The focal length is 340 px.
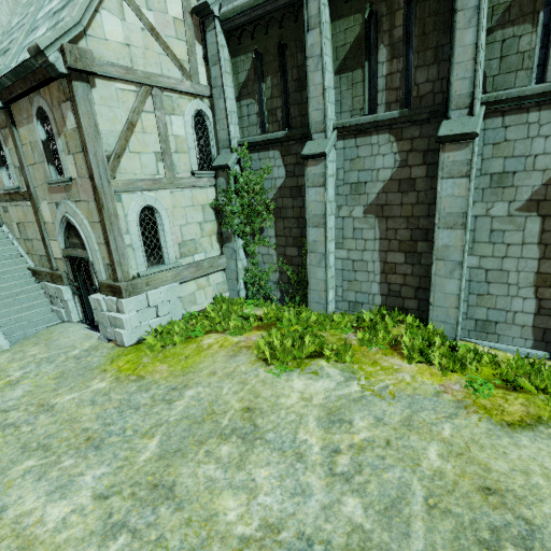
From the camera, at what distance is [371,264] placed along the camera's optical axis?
9866 mm

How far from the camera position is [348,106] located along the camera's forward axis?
31.5ft

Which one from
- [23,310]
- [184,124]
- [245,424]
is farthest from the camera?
[23,310]

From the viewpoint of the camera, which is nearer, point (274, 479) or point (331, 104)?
point (274, 479)

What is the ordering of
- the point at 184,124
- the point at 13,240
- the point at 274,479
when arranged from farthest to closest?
the point at 13,240 → the point at 184,124 → the point at 274,479

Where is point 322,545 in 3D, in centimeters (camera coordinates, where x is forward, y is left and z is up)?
(401, -58, -329)

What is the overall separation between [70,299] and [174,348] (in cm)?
508

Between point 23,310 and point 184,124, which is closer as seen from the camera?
point 184,124

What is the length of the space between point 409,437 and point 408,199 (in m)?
6.06

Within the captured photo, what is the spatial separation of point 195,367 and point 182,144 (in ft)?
23.2

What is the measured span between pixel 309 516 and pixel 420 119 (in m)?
8.67

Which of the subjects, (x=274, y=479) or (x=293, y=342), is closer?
(x=274, y=479)

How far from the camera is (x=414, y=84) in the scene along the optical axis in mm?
8439

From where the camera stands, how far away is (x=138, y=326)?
33.1 feet

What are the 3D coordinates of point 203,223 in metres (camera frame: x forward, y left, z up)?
(12.30, 2.46, 1.79)

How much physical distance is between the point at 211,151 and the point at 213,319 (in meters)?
5.96

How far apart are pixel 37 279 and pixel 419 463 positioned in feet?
46.9

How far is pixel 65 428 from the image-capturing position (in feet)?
22.7

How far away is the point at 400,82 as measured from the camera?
340 inches

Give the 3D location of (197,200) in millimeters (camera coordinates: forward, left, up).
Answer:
(12010, 2605, 2506)

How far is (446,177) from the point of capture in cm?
785

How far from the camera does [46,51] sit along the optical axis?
8248mm

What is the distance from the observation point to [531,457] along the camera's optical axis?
451cm
